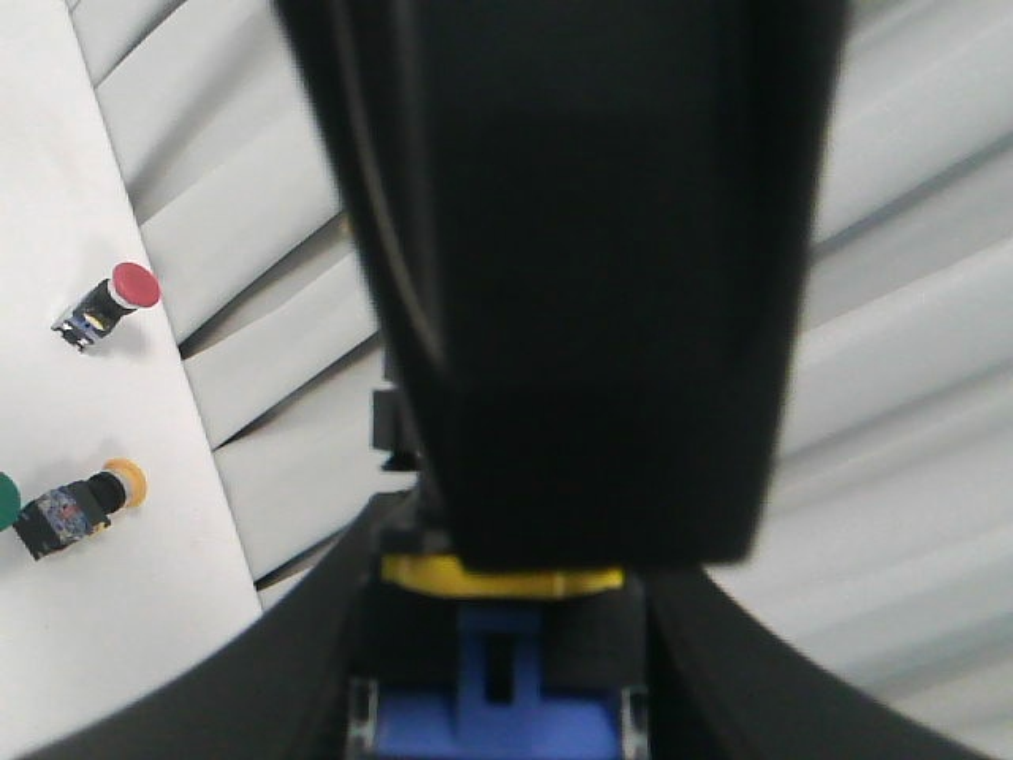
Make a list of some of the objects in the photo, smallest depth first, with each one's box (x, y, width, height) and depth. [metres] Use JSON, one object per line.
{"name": "white curtain", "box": [68, 0, 945, 757], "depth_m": 0.430}
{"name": "bottle with orange cap", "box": [13, 459, 134, 101], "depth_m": 0.506}
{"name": "bottle with red cap", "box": [52, 263, 109, 89], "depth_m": 0.595}

